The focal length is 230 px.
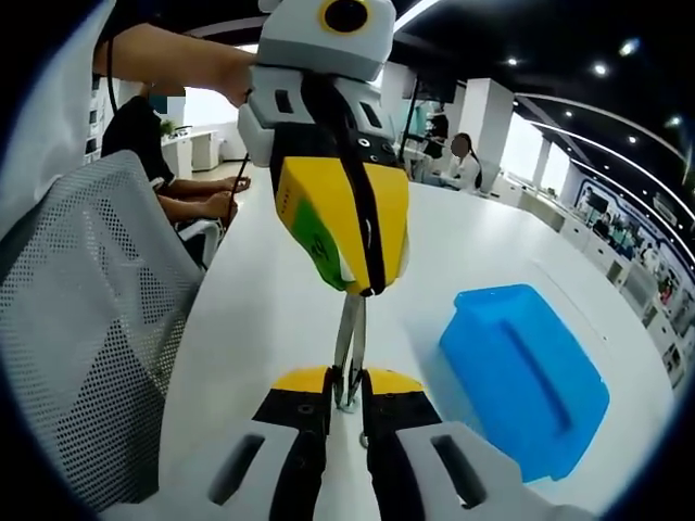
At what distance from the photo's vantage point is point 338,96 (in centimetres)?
9.9

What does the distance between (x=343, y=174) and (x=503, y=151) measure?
191.66 inches

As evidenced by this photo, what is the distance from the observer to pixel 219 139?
3.261 metres

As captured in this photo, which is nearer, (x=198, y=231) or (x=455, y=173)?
(x=198, y=231)

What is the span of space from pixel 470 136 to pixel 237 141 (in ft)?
13.952

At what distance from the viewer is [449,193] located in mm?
678

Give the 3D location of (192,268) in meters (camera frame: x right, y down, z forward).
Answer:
(-0.163, 0.003, 0.199)

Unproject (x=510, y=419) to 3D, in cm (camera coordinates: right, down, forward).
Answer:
(10.6, 10.1, 9.6)

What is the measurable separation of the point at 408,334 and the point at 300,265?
0.447ft

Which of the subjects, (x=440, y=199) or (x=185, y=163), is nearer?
(x=440, y=199)

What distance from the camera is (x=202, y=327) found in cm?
15.8

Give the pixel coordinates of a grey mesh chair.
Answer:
(88, 327)

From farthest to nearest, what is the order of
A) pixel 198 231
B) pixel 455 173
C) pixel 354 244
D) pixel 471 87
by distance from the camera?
pixel 471 87 > pixel 455 173 > pixel 198 231 > pixel 354 244

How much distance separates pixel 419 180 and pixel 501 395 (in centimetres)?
225.5

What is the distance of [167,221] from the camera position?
16.9 centimetres

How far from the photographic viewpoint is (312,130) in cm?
7.9

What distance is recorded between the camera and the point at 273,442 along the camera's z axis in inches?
1.85

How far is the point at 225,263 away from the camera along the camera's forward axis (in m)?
0.230
